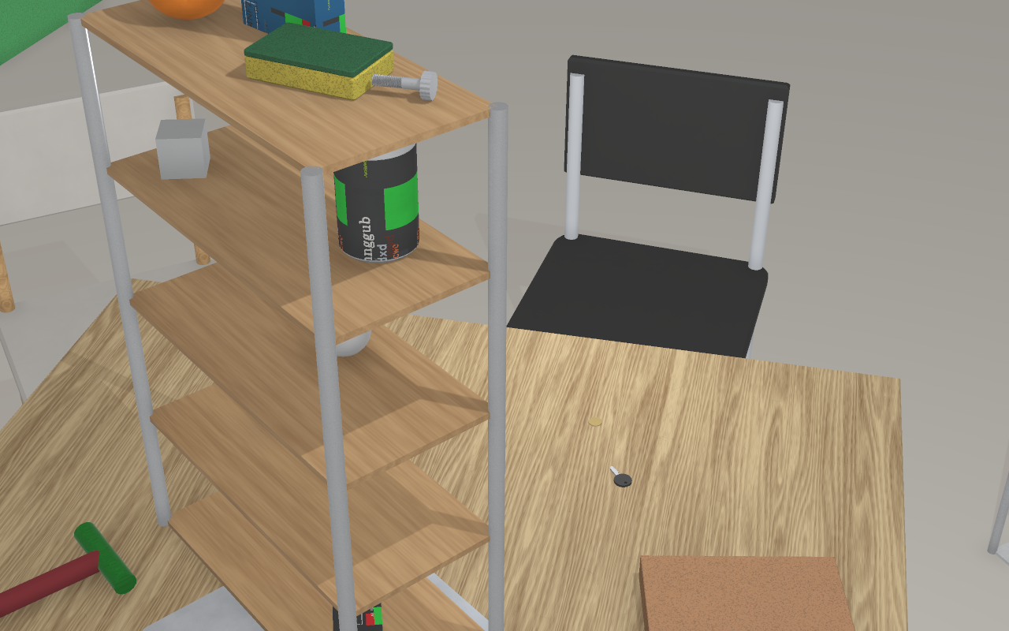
(1) Checking: how far is the key at pixel (621, 479) from my camera right now? Use cm.
Solution: 172cm
(2) Depth estimate for the spot at pixel (232, 587), please. Use cm.
Solution: 155cm
(3) In this picture, how far from the camera is the hammer at pixel (73, 572)? Use cm.
Solution: 155cm
